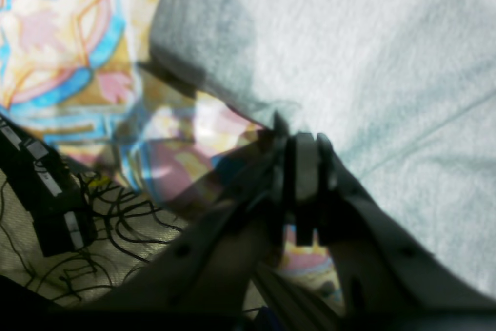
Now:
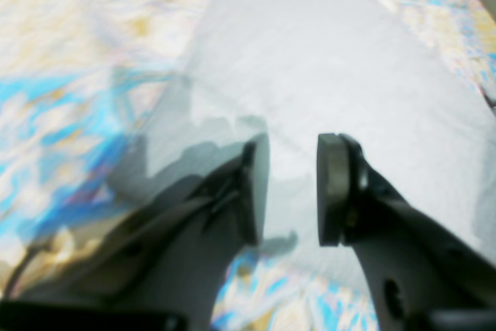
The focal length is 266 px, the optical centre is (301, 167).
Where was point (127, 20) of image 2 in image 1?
out of view
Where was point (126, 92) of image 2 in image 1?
out of view
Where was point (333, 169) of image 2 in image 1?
moved
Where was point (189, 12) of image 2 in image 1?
out of view
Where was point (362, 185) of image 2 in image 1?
on the gripper
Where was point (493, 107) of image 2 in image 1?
out of view
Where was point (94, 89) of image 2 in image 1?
out of view
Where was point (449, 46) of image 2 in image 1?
out of view
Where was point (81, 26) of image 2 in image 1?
out of view
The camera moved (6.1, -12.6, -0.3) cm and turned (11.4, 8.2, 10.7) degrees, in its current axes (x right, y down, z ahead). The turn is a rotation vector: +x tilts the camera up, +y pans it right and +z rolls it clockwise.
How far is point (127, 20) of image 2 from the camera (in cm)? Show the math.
Same point in image 1: out of view, so can't triangulate
Estimated depth ≈ 17.5 cm
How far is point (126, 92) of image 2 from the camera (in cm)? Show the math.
Same point in image 1: out of view, so can't triangulate
Estimated depth ≈ 16.5 cm
